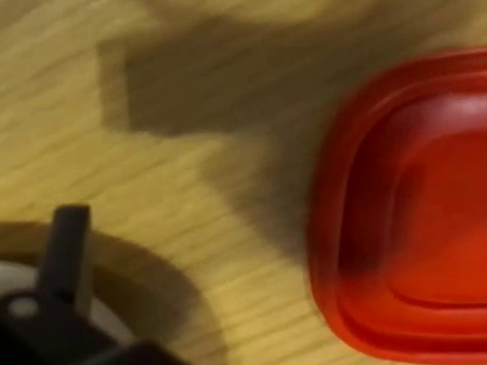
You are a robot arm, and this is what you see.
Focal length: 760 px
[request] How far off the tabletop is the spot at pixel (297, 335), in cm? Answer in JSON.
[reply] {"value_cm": 0.0}
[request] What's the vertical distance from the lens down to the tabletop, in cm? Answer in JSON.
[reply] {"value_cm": 20.2}
